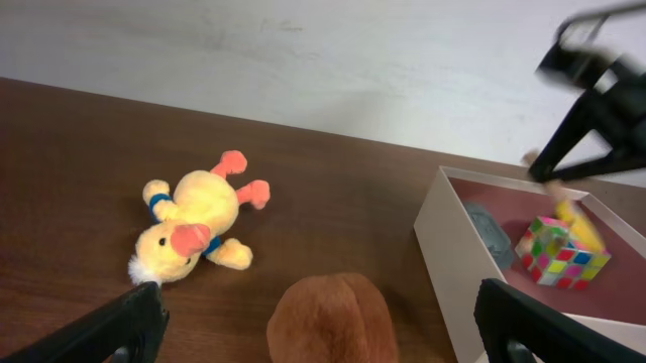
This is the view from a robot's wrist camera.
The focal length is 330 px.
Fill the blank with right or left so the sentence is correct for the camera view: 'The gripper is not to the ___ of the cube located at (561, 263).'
right
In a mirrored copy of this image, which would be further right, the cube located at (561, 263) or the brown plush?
the brown plush
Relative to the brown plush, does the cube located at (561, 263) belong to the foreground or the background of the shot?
the background
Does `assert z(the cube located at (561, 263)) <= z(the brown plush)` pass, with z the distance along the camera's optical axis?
no
